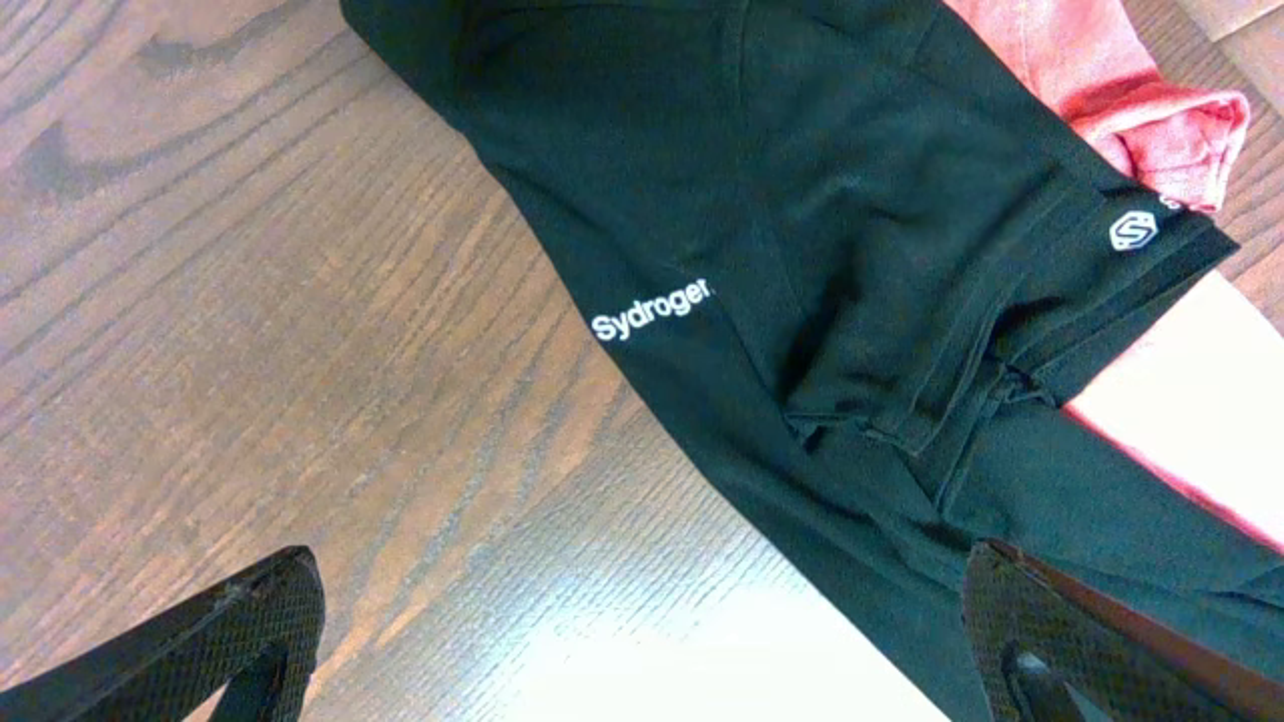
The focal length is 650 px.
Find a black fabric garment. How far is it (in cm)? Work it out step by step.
Location: (831, 223)
Edges: (695, 461), (1043, 106)
Size in pixels = sqrt((1043 - 695)**2 + (461 - 106)**2) = 497 px
True size ~ 22.3 cm
Depth = focal length * true size / size in pixels = 650 * 22.3 / 497 = 29.2 cm
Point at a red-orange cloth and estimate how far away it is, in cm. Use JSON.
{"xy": [1166, 129], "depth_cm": 28.8}
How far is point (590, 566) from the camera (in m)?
0.31
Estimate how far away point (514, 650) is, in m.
0.31
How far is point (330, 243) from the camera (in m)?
0.31
